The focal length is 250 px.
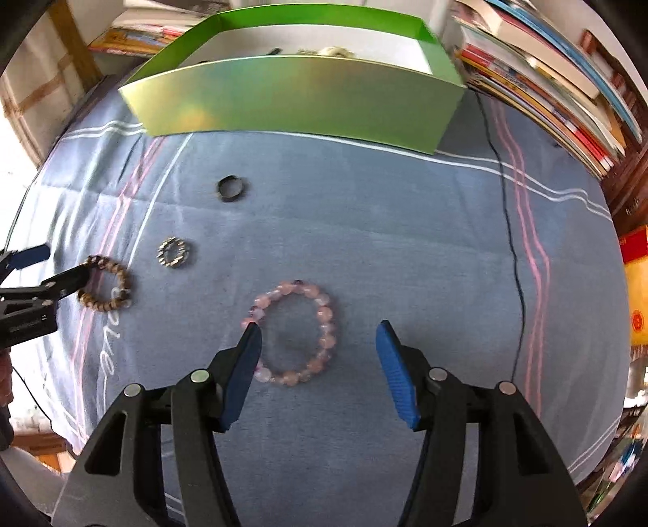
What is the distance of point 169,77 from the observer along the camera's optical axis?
12.2cm

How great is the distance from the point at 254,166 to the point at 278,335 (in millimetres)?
122

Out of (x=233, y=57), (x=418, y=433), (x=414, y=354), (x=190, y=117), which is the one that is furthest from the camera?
(x=233, y=57)

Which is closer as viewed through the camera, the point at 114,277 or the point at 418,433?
the point at 418,433

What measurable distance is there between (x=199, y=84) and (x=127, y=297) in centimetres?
16.5

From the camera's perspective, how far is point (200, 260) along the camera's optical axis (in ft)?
0.489

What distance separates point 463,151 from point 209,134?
0.748 feet

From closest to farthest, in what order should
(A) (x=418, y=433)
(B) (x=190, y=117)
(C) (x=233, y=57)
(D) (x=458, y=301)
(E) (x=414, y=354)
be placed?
1. (E) (x=414, y=354)
2. (A) (x=418, y=433)
3. (D) (x=458, y=301)
4. (B) (x=190, y=117)
5. (C) (x=233, y=57)

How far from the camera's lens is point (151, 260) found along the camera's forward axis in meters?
0.149

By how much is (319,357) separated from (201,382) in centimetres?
7.4

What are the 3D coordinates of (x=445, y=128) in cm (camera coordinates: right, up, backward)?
(9.2, 9.9, -14.7)

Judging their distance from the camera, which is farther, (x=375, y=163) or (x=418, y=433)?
(x=375, y=163)

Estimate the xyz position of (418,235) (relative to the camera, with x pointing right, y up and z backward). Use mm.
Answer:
(64, 18, -155)

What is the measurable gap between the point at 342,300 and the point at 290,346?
3.9cm

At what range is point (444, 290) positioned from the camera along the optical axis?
143mm

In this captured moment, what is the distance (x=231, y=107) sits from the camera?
6.29 inches

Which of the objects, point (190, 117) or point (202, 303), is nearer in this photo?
point (202, 303)

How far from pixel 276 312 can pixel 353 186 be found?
0.324 ft

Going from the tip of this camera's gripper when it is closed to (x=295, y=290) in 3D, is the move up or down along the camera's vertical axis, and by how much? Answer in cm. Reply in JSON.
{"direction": "up", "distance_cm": 2.1}

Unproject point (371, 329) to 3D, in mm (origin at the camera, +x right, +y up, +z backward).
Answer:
(29, -37, -136)

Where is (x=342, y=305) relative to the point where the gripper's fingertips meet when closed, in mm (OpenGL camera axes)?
(12, 13, -12)

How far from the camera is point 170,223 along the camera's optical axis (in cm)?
15.8

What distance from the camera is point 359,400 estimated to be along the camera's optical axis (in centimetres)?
12.3

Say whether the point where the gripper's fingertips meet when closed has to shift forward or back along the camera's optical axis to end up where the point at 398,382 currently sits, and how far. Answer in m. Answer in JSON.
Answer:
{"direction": "back", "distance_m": 0.049}

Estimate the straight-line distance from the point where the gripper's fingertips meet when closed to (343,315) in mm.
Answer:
17

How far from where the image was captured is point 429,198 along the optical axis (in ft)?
0.540

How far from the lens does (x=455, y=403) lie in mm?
58
